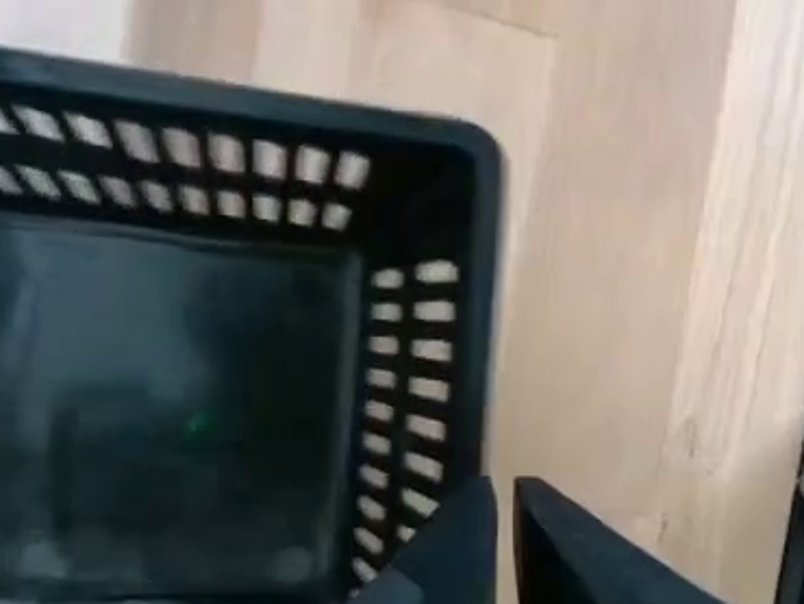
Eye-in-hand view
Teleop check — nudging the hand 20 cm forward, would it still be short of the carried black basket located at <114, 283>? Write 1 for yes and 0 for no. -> 0
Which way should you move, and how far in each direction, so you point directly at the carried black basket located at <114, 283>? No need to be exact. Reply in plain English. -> Pointing the fingers straight at the carried black basket located at <114, 283> calls for a shift of 8 cm left and 2 cm up.
